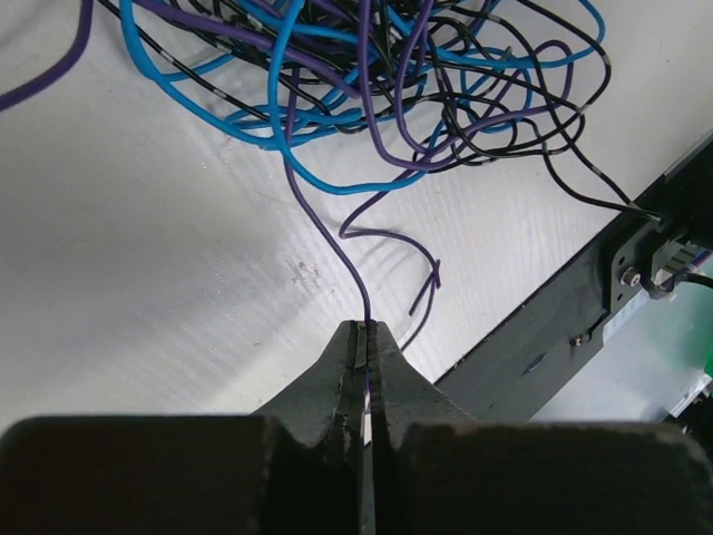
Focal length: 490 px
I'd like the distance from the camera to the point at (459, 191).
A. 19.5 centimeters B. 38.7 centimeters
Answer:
A
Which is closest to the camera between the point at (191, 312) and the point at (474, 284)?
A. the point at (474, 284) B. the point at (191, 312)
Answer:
B
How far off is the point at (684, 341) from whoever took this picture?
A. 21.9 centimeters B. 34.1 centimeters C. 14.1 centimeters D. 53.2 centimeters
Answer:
D
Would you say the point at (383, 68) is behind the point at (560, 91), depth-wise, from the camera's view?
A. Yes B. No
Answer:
B
